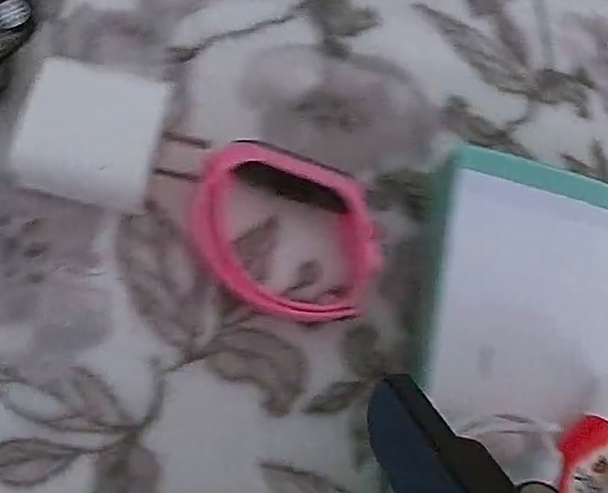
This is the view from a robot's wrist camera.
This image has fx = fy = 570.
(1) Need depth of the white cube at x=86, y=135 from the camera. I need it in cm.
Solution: Measured from the camera, the white cube at x=86, y=135 is 15.4 cm away.
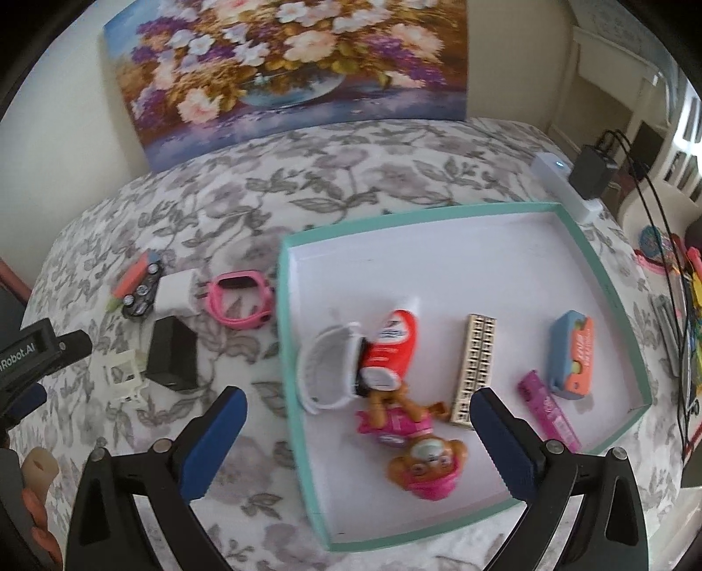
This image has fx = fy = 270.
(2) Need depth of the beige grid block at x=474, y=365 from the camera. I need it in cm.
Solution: Measured from the camera, the beige grid block at x=474, y=365 is 16.3 cm away.
